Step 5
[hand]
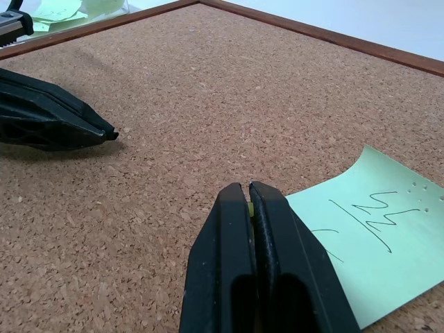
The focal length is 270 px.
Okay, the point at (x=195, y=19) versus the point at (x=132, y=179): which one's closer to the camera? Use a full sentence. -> In the comparison between the point at (x=195, y=19) and the point at (x=132, y=179), the closer to the camera is the point at (x=132, y=179).
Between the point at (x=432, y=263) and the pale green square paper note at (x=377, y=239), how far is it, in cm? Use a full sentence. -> The vector from the pale green square paper note at (x=377, y=239) to the point at (x=432, y=263) has a length of 1.7 cm.
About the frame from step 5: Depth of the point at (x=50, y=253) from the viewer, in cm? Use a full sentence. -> From where the picture was taken, the point at (x=50, y=253) is about 9.7 cm away.
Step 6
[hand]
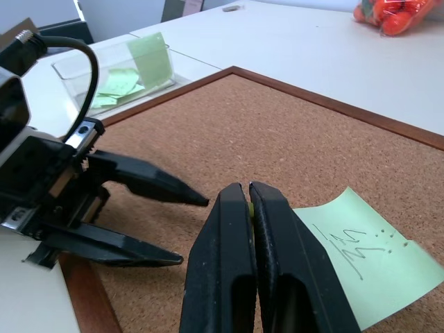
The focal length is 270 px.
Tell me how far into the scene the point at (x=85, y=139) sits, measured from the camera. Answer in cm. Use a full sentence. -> From the viewpoint of this photo, the point at (x=85, y=139) is 16.6 cm away.
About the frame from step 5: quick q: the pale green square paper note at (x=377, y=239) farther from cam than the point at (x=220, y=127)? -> No.
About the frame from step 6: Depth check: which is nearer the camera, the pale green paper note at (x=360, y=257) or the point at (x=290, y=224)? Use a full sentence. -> Between the pale green paper note at (x=360, y=257) and the point at (x=290, y=224), the one more in the foreground is the point at (x=290, y=224).
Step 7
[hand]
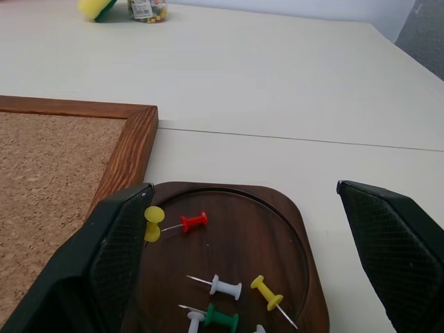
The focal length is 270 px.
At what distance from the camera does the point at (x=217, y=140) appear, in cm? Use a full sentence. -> Relative to the camera, the point at (x=217, y=140) sits at a depth of 20.6 cm.
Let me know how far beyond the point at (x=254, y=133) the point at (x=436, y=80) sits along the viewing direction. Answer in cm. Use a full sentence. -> Along the optical axis, the point at (x=436, y=80) lies beyond the point at (x=254, y=133) by 13.5 cm.
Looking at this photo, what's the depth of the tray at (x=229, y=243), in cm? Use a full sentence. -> The distance from the camera to the tray at (x=229, y=243) is 13.6 cm.
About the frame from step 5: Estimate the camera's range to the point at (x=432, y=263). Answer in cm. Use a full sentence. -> The distance between the lens and the point at (x=432, y=263) is 8.8 cm.
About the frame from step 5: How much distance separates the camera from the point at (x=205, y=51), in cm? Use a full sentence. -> The distance from the camera to the point at (x=205, y=51) is 21.4 cm.
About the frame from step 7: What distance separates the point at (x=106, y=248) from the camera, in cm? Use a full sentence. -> Relative to the camera, the point at (x=106, y=248) sits at a depth of 6.1 cm.
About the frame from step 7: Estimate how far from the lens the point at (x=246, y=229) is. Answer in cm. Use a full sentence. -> The camera depth at the point at (x=246, y=229) is 14.2 cm.
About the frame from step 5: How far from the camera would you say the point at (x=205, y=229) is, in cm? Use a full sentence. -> The point at (x=205, y=229) lies at roughly 7.5 cm from the camera.
